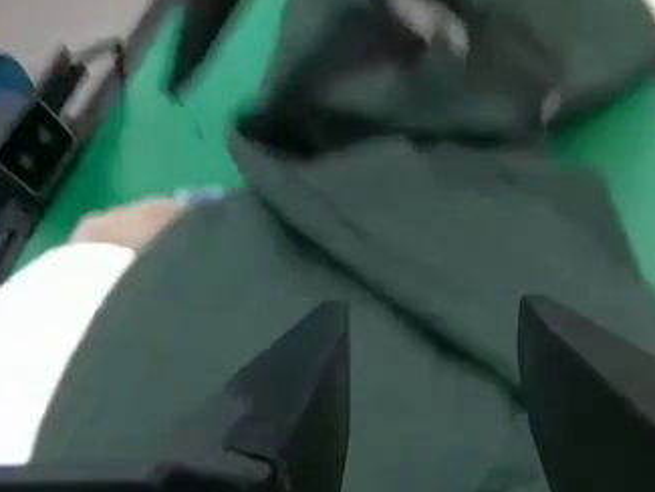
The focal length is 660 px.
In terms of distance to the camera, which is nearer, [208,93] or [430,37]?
[430,37]

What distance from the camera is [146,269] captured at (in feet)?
0.68

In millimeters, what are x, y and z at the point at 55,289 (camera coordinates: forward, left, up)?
(232, 94, -15)

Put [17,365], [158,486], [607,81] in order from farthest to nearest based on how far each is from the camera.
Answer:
[607,81]
[17,365]
[158,486]

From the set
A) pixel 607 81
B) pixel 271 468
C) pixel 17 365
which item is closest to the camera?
pixel 271 468

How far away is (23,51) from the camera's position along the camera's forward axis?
1534 mm

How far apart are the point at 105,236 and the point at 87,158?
0.10 metres

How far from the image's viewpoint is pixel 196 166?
37.6cm

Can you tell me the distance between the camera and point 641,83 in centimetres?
34.5

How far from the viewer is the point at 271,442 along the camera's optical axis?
2.53 inches

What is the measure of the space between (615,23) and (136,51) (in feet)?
0.96

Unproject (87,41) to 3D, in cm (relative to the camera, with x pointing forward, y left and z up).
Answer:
(150.3, 54.3, 46.7)

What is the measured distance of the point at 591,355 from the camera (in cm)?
8.0

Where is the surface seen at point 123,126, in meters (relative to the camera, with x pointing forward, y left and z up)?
(0.401, 0.122, 0.073)

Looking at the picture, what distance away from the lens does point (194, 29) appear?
0.23m

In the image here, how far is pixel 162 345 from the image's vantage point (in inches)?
7.47

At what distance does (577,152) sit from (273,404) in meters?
0.30

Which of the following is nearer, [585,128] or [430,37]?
[430,37]

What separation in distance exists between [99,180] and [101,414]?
9.25 inches

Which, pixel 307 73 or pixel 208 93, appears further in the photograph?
pixel 208 93

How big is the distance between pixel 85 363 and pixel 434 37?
0.15 metres

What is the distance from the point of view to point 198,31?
0.23 m

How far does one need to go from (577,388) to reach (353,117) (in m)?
0.17
